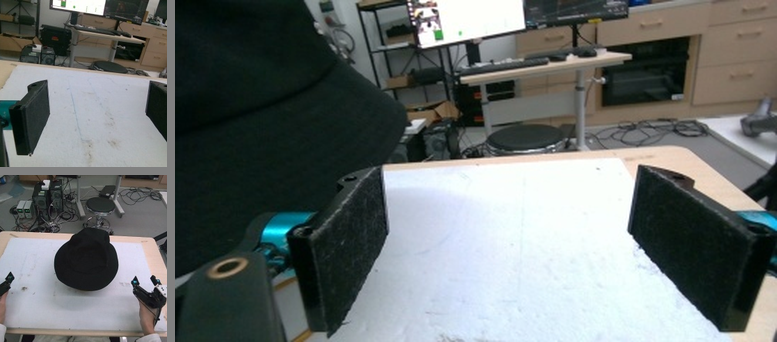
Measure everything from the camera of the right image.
I'm trying to figure out if the hat at pixel column 261, row 107 or the point at column 632, row 123 is closer to the camera. Which? Use a full sentence.

In this photo, of the hat at pixel column 261, row 107 and the point at column 632, row 123, the one closer to the camera is the hat at pixel column 261, row 107.

Which is nearest the camera out of the point at column 409, row 80 and the point at column 753, row 35? Use a full sentence.

Of the two, the point at column 409, row 80 and the point at column 753, row 35, the one nearest the camera is the point at column 753, row 35.

Now find how far the hat at pixel column 261, row 107 is from the point at column 753, row 35. Use a full sentence.

The vector from the point at column 753, row 35 to the hat at pixel column 261, row 107 has a length of 3.01 metres.

Find the distance between the point at column 457, row 142 and the camera. Use a full sentence.

The point at column 457, row 142 has a depth from the camera of 2.06 metres.

What depth would a depth sensor at the camera report for the point at column 241, row 215? Use a full sentence.

The point at column 241, row 215 appears at a camera distance of 0.14 metres.

I'd like the distance from the camera to the point at column 677, row 22. Use a full sentence.

Measured from the camera, the point at column 677, row 22 is 2.19 metres away.

